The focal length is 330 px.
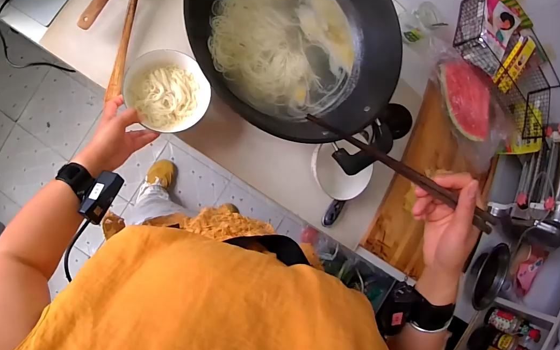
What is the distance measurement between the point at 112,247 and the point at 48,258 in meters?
0.124

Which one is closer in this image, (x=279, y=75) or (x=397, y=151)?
(x=279, y=75)

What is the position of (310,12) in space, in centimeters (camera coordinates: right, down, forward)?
(6.8, -27.7, 53.0)

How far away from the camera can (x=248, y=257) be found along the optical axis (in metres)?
0.294

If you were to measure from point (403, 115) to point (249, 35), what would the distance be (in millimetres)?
379

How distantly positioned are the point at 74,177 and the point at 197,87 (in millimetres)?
263

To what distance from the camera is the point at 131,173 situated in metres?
1.181

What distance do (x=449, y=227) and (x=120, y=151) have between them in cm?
44.1

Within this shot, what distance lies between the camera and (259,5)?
49.8cm

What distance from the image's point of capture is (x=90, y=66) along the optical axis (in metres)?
0.510

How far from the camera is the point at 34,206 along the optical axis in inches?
12.13

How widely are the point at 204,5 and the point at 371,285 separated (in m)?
1.367

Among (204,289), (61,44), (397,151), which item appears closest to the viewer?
(204,289)

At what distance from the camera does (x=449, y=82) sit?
2.349 ft

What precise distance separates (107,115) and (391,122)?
1.865 feet

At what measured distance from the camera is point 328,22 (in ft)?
1.772

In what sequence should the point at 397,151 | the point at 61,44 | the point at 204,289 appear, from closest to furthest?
the point at 204,289 → the point at 61,44 → the point at 397,151

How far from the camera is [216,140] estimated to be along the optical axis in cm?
60.1

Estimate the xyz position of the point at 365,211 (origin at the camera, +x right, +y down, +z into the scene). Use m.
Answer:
(0.189, 0.082, 0.703)

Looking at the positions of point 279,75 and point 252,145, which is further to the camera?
point 252,145

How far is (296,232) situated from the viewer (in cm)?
140.5

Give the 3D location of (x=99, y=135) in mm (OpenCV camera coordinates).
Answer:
(-250, -51, 409)
